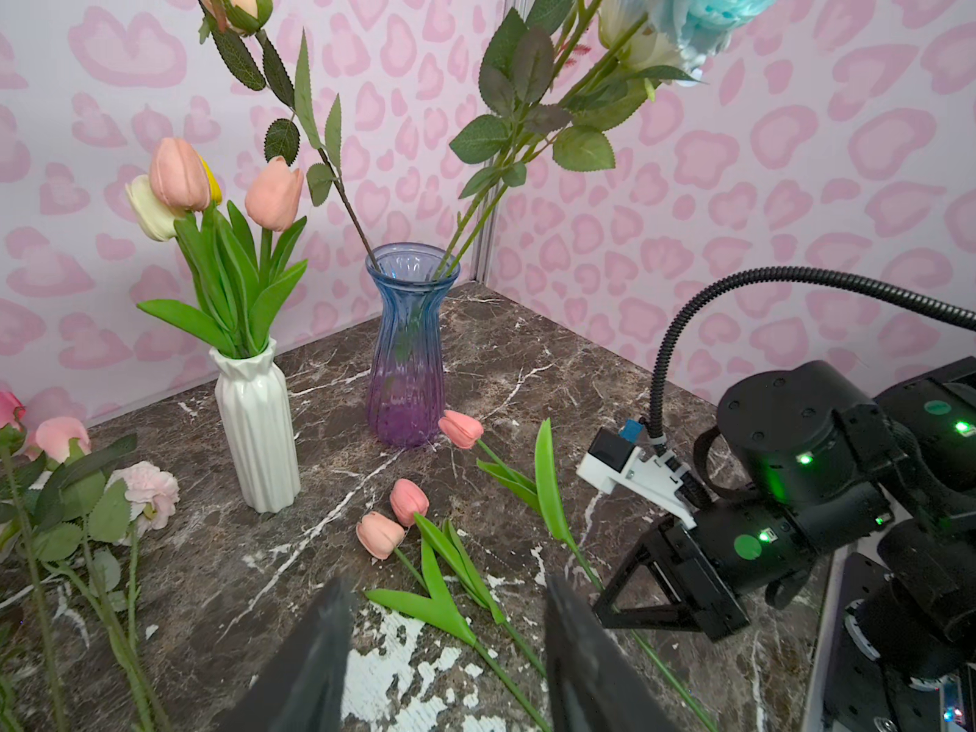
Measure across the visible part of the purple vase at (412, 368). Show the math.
Actual size ≈ 23.4 cm
Endpoints: (412, 243), (412, 446)
Size in the image = 446 - 243 = 203 px
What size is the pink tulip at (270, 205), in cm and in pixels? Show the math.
Actual size ≈ 4.1 cm
Endpoints: (258, 224), (294, 171)
Size in the image = sqrt((294 - 258)^2 + (224 - 171)^2) = 64 px
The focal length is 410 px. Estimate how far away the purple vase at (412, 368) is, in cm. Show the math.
Depth = focal length * actual size / size in the image = 410 * 23.4 / 203 = 47.3 cm
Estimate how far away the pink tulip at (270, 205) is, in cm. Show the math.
Depth = focal length * actual size / size in the image = 410 * 4.1 / 64 = 26.3 cm
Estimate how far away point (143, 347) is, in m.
0.55
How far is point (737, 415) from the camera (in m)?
0.26
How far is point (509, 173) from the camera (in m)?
0.30
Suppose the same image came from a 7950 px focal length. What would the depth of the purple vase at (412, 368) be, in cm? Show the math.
Depth = focal length * actual size / size in the image = 7950 * 23.4 / 203 = 916.4 cm
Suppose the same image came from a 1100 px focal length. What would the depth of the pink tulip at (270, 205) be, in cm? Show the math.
Depth = focal length * actual size / size in the image = 1100 * 4.1 / 64 = 70.5 cm
